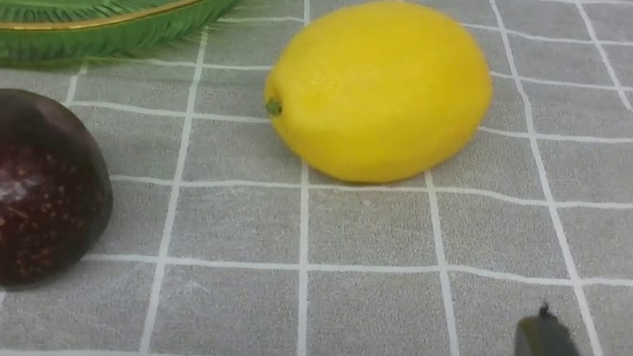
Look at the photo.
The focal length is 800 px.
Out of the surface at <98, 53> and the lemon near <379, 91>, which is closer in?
lemon near <379, 91>
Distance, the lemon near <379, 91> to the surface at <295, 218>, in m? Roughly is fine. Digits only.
0.06
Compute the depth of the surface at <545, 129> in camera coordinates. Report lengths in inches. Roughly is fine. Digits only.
14
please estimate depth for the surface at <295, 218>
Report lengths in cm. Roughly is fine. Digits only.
30
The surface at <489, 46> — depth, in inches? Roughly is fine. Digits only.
16
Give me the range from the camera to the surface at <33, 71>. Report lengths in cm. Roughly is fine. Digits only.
35
